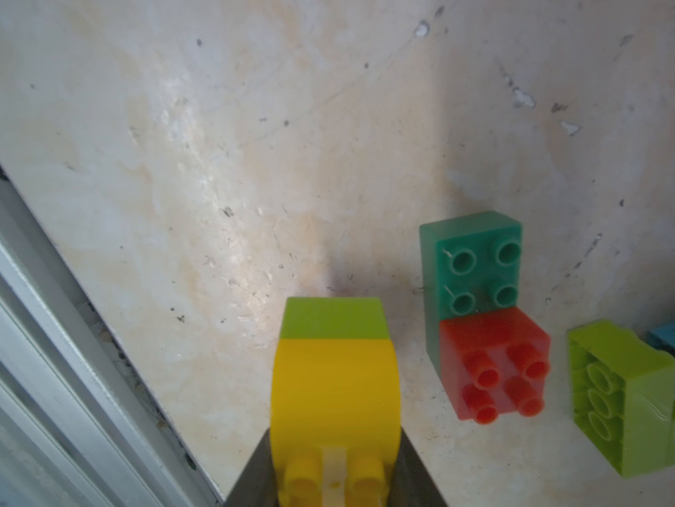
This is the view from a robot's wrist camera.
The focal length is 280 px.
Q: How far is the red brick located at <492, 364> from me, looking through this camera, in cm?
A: roughly 10 cm
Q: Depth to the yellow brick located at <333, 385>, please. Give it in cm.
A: roughly 7 cm
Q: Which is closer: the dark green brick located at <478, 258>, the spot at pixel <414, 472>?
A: the spot at pixel <414, 472>
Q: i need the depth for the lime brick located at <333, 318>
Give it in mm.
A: roughly 86 mm
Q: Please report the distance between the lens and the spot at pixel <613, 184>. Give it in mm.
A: roughly 116 mm
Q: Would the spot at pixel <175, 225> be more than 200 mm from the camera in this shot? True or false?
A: false
